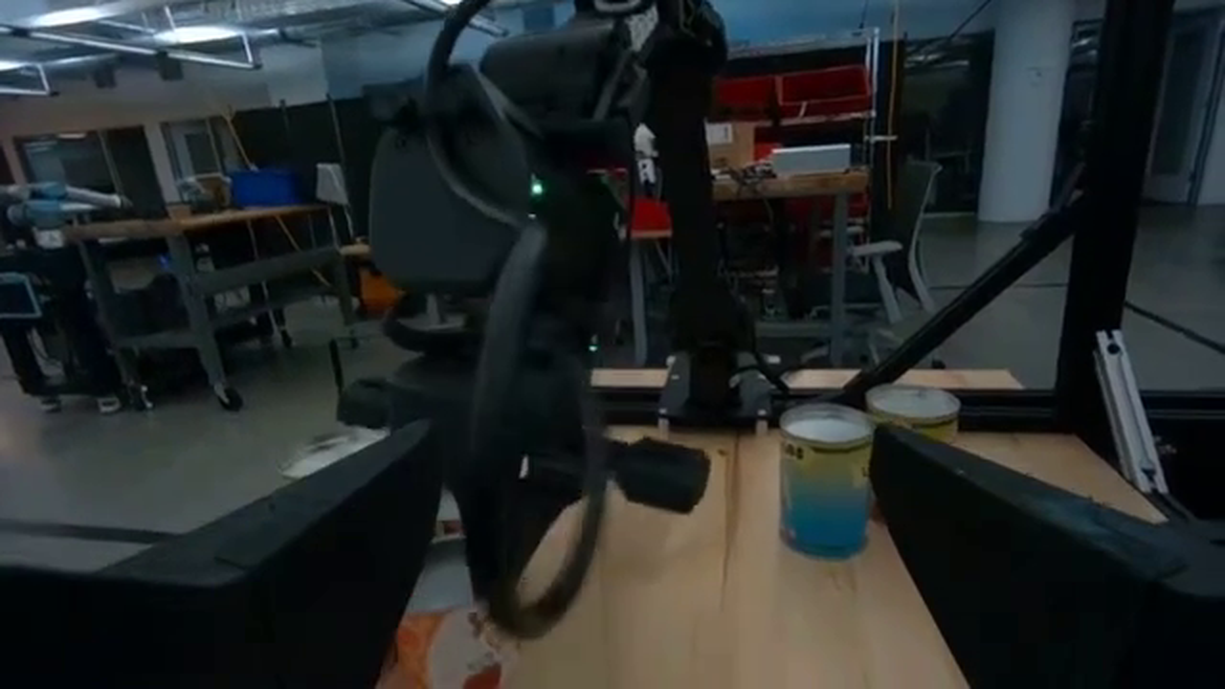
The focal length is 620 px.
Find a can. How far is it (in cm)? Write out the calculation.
Pixel: (827, 429)
Edges: (822, 555), (827, 404)
Apparent span = sqrt((827 - 822)^2 + (555 - 404)^2) = 151 px
True span ≈ 11.3 cm
Distance from the camera = focal length * true span / apparent span = 620 * 11.3 / 151 = 46.4 cm
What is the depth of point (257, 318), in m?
3.702
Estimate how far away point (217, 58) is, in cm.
469.0
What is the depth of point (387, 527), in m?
0.084
